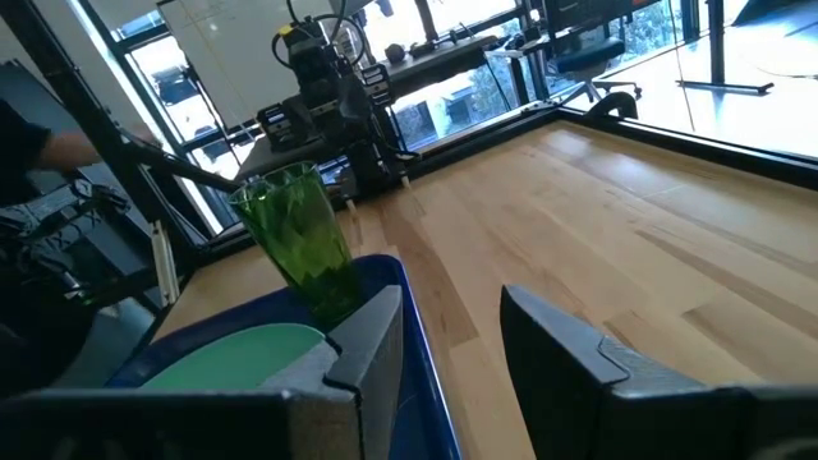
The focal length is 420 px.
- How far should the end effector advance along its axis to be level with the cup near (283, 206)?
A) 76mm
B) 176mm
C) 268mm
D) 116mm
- C
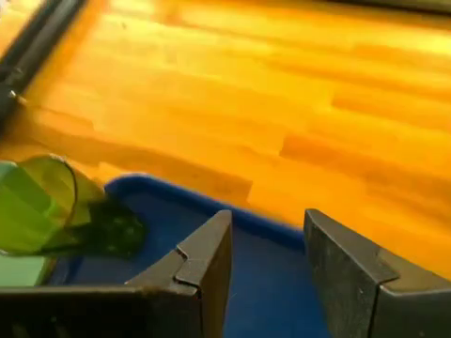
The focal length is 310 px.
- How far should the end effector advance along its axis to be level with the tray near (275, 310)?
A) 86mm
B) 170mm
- B
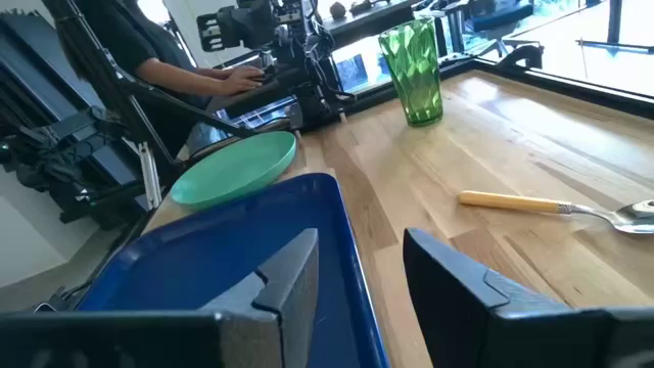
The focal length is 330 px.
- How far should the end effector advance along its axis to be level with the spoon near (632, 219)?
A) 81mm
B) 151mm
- B
